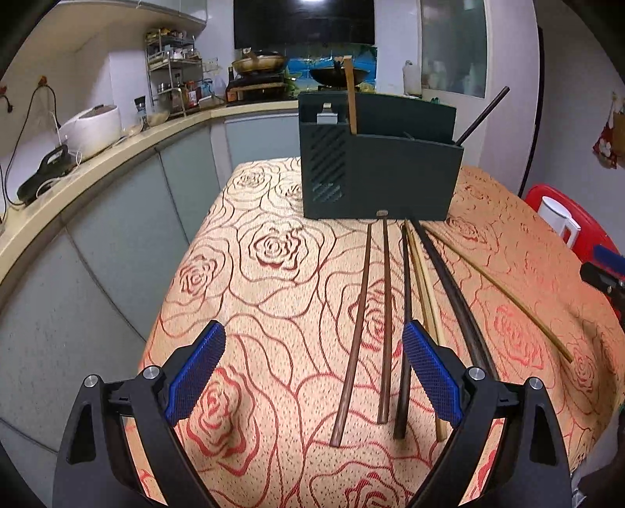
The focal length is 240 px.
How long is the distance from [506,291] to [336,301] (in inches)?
7.65

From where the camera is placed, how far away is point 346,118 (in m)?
0.23

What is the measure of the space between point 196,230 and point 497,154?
1.36 metres

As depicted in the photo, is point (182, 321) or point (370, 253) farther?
point (370, 253)

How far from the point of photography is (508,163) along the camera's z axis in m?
0.75

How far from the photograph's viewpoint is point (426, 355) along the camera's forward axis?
86 millimetres

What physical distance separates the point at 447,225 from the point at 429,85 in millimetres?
1387

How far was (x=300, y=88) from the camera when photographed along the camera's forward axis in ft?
4.23

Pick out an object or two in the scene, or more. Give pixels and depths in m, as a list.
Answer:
- dark utensil holder [375, 172]: 0.270 m
- worktop [254, 281]: 0.233 m

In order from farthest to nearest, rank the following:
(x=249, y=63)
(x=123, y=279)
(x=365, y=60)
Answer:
1. (x=365, y=60)
2. (x=249, y=63)
3. (x=123, y=279)

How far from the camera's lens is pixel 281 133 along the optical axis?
3.309 ft

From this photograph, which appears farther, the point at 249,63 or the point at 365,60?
the point at 365,60

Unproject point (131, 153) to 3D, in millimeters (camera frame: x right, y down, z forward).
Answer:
(-496, -291, 473)

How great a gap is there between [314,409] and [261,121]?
1.13 m

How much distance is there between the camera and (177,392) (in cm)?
6.3

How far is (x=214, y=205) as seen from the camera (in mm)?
365

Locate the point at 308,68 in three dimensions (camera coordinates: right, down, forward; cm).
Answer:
(-2.6, -122.5, 119.3)

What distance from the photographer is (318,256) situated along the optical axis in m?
0.26
